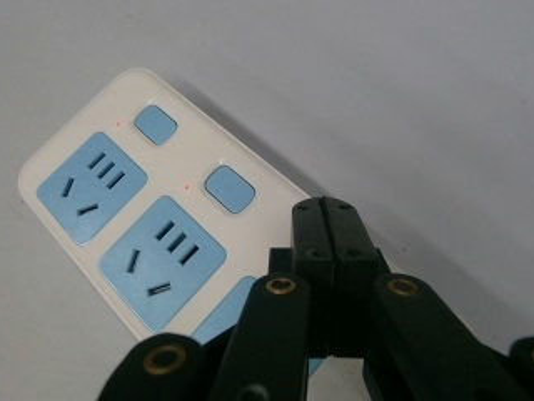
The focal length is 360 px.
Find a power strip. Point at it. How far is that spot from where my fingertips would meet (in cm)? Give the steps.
Where the fingertips would meet: pixel (311, 221), depth ~ 11.2 cm
Power strip: pixel (122, 208), depth ~ 12.8 cm
Forward = object depth - fingertip depth = 12.8 - 11.2 = 1.6 cm
Right of the fingertips ~ -6.6 cm
Down from the fingertips ~ -0.4 cm
Distance = sqrt(forward**2 + right**2 + down**2) = sqrt(1.6**2 + (-6.6)**2 + (-0.4)**2) = 6.8 cm
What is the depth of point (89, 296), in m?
0.151
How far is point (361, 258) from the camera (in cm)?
7.5
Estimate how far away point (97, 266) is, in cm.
12.3
